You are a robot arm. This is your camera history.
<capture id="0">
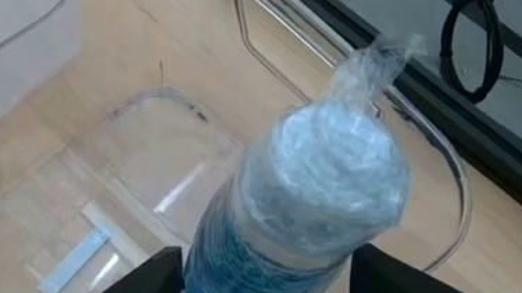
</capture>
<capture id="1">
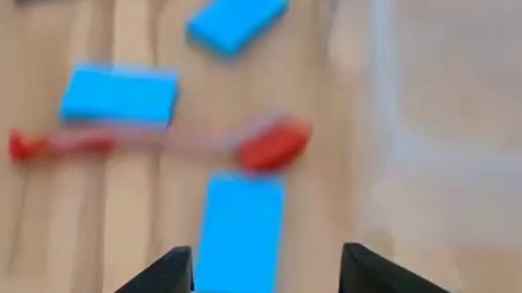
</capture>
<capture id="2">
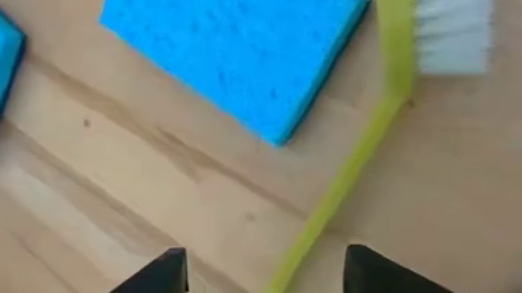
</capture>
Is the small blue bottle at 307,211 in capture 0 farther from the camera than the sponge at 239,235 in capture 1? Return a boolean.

False

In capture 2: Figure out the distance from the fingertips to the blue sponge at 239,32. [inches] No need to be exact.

4 in.

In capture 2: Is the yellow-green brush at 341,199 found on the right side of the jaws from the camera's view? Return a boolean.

True

